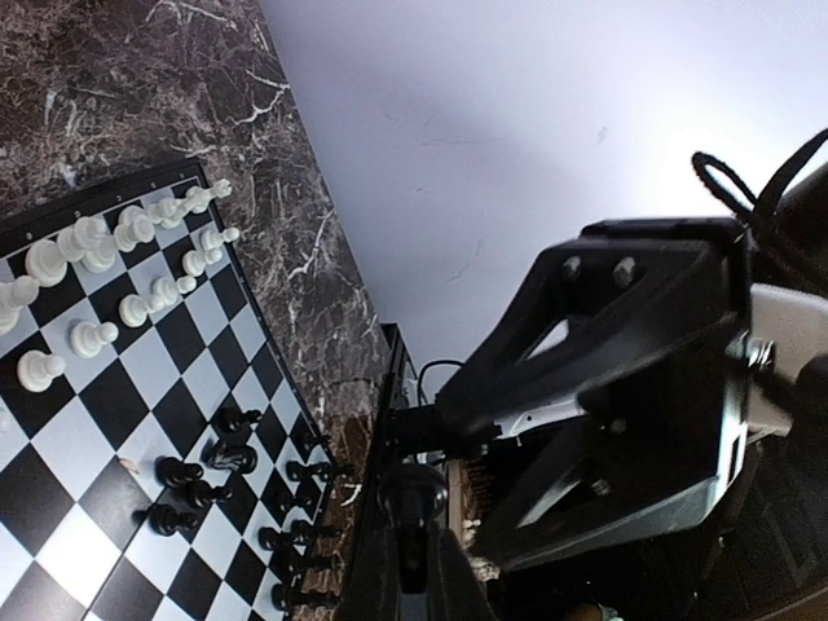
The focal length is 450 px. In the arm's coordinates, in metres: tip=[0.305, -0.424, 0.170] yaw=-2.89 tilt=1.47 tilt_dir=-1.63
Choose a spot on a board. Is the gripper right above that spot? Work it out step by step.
Board: pixel (82, 443)
Spot straight below the gripper: (71, 539)
Error right in the picture ≈ -0.012 m (measured parallel to the ground, though from here the point appears right of the landing spot)
Error up in the picture ≈ 0.039 m
Picture right, in the arm's axes = (cos(yaw), sin(yaw)) = (cos(-2.89), sin(-2.89)) = (-0.969, -0.249)
Picture up, in the arm's axes = (-sin(yaw), cos(yaw)) = (0.249, -0.969)
Move = error right × picture right + error up × picture up = -0.012 × (-0.969, -0.249) + 0.039 × (0.249, -0.969) = (0.021, -0.035) m
Target = tip + move = (0.305, -0.424) + (0.021, -0.035) = (0.326, -0.459) m
Length of the move = √(0.021² + (-0.035)²) = 0.041 m
Lined up (within 0.02 m)? 0.041 ≥ 0.02, so no
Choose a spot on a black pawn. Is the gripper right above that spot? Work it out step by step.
Black pawn: pixel (164, 520)
Spot straight below the gripper: (71, 539)
Error right in the picture ≈ 0.040 m
Error up in the picture ≈ 0.028 m
Picture right, in the arm's axes = (cos(yaw), sin(yaw)) = (cos(-2.89), sin(-2.89)) = (-0.969, -0.249)
Picture up, in the arm's axes = (-sin(yaw), cos(yaw)) = (0.249, -0.969)
Move = error right × picture right + error up × picture up = 0.040 × (-0.969, -0.249) + 0.028 × (0.249, -0.969) = (-0.032, -0.037) m
Target = tip + move = (0.305, -0.424) + (-0.032, -0.037) = (0.273, -0.461) m
Length of the move = √((-0.032)² + (-0.037)²) = 0.049 m
Lined up (within 0.02 m)? 0.049 ≥ 0.02, so no
